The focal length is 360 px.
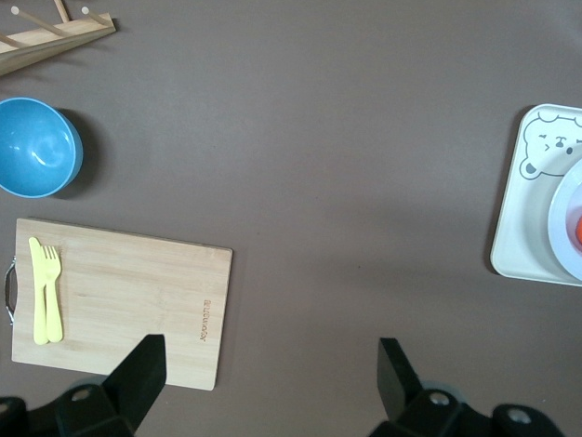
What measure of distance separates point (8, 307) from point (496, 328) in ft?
2.600

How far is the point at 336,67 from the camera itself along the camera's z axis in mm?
526

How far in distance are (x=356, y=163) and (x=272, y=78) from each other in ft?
0.577

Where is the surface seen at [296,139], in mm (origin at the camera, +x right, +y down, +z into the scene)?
(8, -118, 542)

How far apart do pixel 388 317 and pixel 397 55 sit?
0.403 metres

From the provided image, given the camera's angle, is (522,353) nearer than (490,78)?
No

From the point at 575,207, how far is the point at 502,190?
0.117m

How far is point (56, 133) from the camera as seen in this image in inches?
20.78

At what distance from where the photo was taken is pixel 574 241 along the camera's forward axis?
0.556 meters

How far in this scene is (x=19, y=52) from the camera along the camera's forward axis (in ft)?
1.624

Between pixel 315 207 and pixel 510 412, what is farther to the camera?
pixel 315 207

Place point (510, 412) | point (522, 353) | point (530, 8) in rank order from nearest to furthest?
point (510, 412) < point (530, 8) < point (522, 353)

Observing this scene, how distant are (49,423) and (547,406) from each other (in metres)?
0.756

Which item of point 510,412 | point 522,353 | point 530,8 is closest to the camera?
point 510,412

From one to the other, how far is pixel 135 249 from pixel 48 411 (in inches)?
18.79

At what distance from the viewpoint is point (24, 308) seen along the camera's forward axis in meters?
0.570

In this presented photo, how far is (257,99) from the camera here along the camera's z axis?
53.4cm

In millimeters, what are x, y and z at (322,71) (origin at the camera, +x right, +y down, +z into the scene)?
(46, -216, 527)

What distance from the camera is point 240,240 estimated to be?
0.563 meters

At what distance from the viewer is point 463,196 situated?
553 mm

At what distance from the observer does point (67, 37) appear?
49.6 centimetres

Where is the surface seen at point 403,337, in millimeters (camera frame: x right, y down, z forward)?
(185, 196, 585)

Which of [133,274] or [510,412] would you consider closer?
[510,412]
